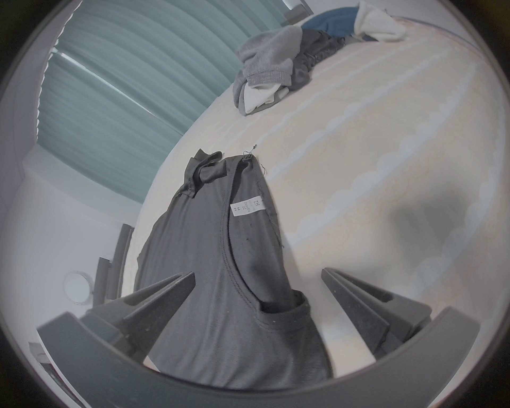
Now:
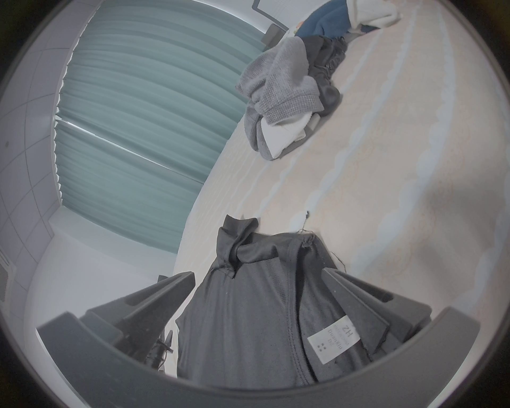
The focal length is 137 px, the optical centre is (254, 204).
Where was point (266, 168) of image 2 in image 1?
[239, 121]
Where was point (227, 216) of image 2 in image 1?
[200, 150]
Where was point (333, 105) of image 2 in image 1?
[300, 84]
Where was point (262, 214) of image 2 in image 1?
[226, 151]
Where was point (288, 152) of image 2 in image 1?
[258, 111]
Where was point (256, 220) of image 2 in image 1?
[220, 153]
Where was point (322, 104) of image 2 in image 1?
[290, 81]
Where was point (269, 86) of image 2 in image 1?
[256, 58]
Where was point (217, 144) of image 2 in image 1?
[205, 98]
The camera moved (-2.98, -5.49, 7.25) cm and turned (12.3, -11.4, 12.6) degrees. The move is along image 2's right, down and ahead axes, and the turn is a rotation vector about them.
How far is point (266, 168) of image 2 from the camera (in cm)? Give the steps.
In image 1: (239, 121)
Lens distortion: too large to triangulate
Depth ≈ 26.3 cm
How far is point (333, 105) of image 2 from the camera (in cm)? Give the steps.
In image 1: (300, 84)
Lens distortion: too large to triangulate
Depth ≈ 15.1 cm
